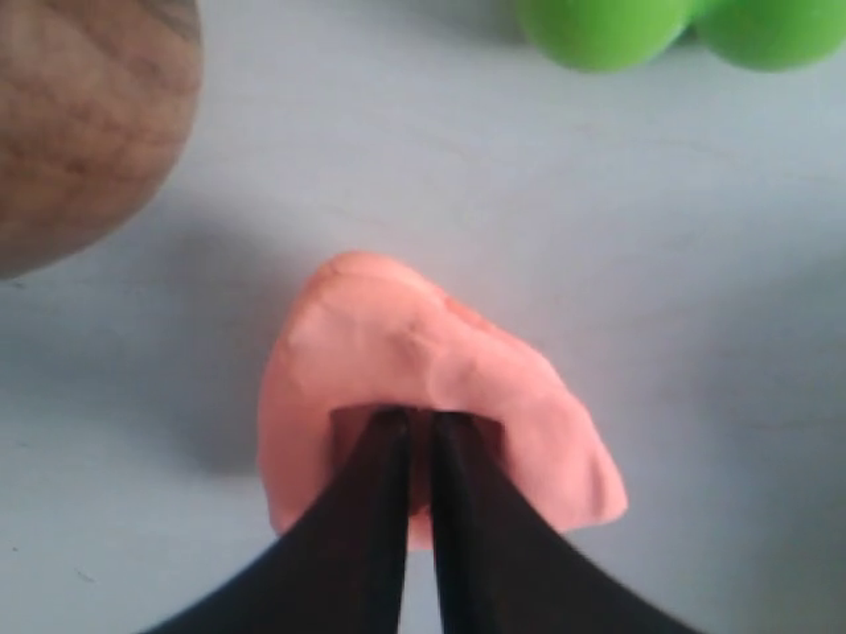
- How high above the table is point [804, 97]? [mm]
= 0
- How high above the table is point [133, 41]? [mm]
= 43
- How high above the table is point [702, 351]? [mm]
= 0
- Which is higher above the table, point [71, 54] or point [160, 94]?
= point [71, 54]
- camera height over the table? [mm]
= 131
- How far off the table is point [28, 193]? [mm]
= 55
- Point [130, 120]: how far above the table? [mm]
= 41
